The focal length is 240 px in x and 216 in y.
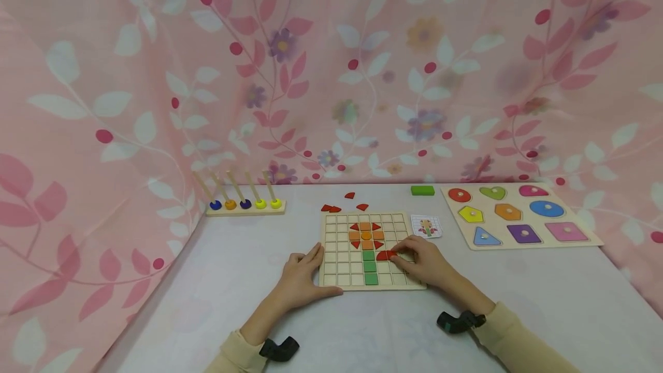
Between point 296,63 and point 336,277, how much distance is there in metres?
0.506

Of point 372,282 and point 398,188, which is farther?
point 398,188

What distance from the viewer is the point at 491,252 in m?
0.549

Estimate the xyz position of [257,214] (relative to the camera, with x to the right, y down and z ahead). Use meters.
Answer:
(-0.210, 0.085, 0.668)

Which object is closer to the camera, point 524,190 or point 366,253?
point 366,253

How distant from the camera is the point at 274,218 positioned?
0.654 meters

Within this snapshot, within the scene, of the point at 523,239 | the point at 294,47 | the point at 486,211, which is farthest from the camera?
the point at 486,211

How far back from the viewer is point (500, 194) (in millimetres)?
664

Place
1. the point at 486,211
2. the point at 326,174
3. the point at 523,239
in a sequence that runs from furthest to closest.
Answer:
the point at 326,174 → the point at 486,211 → the point at 523,239

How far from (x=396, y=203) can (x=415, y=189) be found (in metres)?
0.081

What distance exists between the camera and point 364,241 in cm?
58.0

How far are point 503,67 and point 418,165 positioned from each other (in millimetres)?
308

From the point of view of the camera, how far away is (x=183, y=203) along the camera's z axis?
54.0 centimetres

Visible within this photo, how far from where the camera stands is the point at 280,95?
0.551 meters

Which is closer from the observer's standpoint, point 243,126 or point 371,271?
point 371,271

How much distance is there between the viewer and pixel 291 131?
24.24 inches

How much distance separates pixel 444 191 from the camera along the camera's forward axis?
690mm

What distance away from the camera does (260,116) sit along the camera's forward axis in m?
0.602

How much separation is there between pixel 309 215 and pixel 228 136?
0.313 m

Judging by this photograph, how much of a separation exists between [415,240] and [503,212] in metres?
0.279

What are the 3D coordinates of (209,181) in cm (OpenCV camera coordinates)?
(-33.4, -1.5, 65.0)

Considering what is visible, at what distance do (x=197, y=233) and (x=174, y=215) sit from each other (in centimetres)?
12.7

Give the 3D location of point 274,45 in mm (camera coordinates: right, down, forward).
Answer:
(-121, -324, 500)
